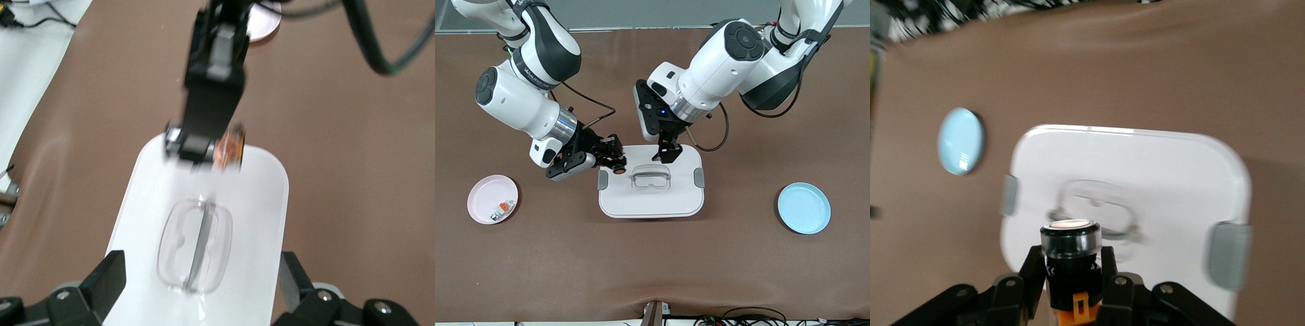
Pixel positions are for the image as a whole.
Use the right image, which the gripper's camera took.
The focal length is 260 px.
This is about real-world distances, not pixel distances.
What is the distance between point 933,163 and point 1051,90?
1.649 ft

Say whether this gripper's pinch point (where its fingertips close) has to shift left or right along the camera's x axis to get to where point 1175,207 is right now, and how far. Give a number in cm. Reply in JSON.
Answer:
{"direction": "right", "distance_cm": 10.6}

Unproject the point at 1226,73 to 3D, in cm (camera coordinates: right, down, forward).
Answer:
(21.8, -14.4, 41.4)

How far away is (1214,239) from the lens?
0.865 ft

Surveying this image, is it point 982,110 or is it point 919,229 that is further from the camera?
point 919,229

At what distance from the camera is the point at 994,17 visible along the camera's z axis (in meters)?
0.73

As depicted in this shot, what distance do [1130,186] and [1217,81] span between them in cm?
24.6

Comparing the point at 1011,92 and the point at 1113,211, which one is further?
the point at 1011,92

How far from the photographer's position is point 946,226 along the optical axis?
769 mm

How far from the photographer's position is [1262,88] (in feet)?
1.27

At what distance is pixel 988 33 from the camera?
739 mm

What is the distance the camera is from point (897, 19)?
100.2cm

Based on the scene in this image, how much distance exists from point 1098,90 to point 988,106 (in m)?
0.34

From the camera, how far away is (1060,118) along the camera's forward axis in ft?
1.90

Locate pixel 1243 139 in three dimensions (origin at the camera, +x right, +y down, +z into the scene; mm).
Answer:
(233, -37, 396)

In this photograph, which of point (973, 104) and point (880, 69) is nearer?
point (973, 104)

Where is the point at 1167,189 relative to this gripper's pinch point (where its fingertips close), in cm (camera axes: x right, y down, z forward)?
(9.9, -3.1, 13.1)

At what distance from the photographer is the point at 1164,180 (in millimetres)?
298

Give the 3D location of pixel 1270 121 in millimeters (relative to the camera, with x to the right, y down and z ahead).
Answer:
(264, -62, 379)

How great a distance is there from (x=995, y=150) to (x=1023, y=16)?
35.1cm

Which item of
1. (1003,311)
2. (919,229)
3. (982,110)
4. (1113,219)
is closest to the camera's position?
(1003,311)

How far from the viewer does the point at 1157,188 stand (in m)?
0.30

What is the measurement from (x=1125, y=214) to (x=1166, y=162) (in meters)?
0.08

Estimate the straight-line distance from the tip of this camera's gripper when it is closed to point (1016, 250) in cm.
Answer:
26.9

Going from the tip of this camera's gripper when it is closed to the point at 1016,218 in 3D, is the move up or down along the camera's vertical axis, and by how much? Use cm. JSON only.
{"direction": "down", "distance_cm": 2.5}

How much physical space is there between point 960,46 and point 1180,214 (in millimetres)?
833

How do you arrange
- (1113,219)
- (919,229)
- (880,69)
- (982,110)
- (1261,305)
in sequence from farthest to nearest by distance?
(880,69) → (919,229) → (982,110) → (1261,305) → (1113,219)
